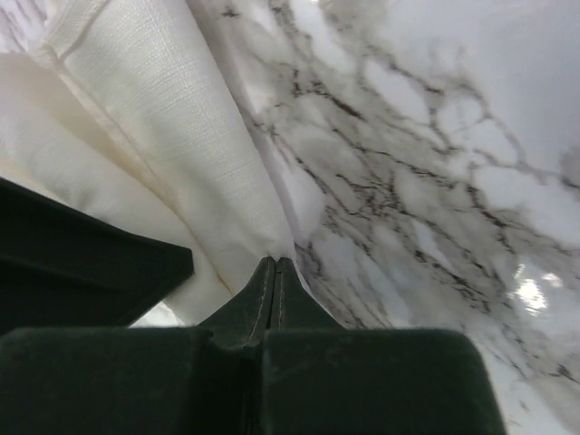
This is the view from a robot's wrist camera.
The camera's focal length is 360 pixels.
The estimated depth of the surface at (565, 96) from the camera is 80 millimetres.
The vector from the surface at (565, 96) to the surface at (176, 91) has a length of 119 millimetres.
Of the surface at (176, 91) and the surface at (384, 121), the more distant from the viewpoint is the surface at (176, 91).
Comparing the surface at (202, 248) and the surface at (548, 312), the smaller distance from the camera belongs to the surface at (548, 312).
